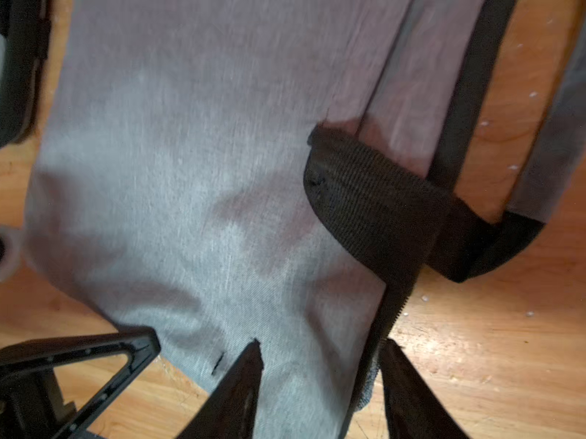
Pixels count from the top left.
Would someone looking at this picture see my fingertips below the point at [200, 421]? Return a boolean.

false

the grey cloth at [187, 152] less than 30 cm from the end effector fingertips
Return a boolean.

true

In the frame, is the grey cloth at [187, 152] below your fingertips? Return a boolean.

false

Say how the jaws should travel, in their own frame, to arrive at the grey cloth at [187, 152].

left: 7.7 cm; up: 5.8 cm; forward: 7.3 cm

